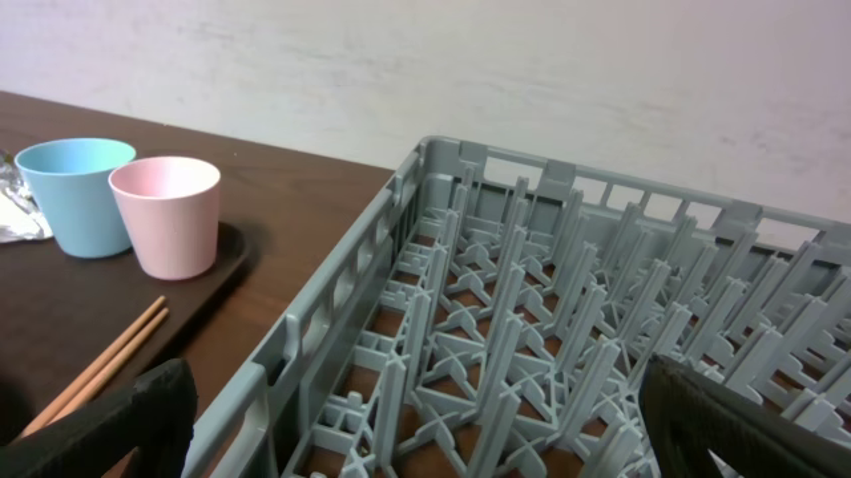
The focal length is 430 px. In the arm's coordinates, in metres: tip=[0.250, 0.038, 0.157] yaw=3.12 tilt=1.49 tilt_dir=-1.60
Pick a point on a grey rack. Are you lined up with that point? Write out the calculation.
Grey rack: at (497, 294)
Going straight down, the gripper lands: below the picture
Gap right in the picture ≈ 0.079 m
Gap up in the picture ≈ 0.233 m
Picture right, in the arm's axes = (cos(yaw), sin(yaw)) = (cos(3.12), sin(3.12)) = (-1.000, 0.022)
Picture up, in the arm's axes = (-sin(yaw), cos(yaw)) = (-0.022, -1.000)
Move = gap right · picture right + gap up · picture up = 0.079 · (-1.000, 0.022) + 0.233 · (-0.022, -1.000) = (-0.084, -0.231) m
New position = tip + move = (0.250, 0.038) + (-0.084, -0.231) = (0.166, -0.193) m
Length of the move = √((-0.084)² + (-0.231)²) = 0.246 m
Lined up (within 0.02 m)? 0.246 ≥ 0.02, so no
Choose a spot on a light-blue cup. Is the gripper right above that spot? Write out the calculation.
Light-blue cup: at (72, 178)
Going straight down, the gripper lands: below the picture
Gap right in the picture ≈ -0.250 m
Gap up in the picture ≈ 0.225 m
Picture right, in the arm's axes = (cos(yaw), sin(yaw)) = (cos(3.12), sin(3.12)) = (-1.000, 0.022)
Picture up, in the arm's axes = (-sin(yaw), cos(yaw)) = (-0.022, -1.000)
Move = gap right · picture right + gap up · picture up = -0.250 · (-1.000, 0.022) + 0.225 · (-0.022, -1.000) = (0.245, -0.231) m
New position = tip + move = (0.250, 0.038) + (0.245, -0.231) = (0.495, -0.193) m
Length of the move = √(0.245² + (-0.231)²) = 0.337 m
Lined up (within 0.02 m)? 0.337 ≥ 0.02, so no
